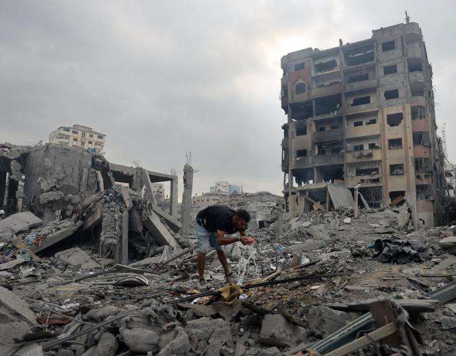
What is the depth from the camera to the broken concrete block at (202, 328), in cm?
292.1
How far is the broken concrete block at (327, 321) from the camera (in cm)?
267.6
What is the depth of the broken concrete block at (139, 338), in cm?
272.3
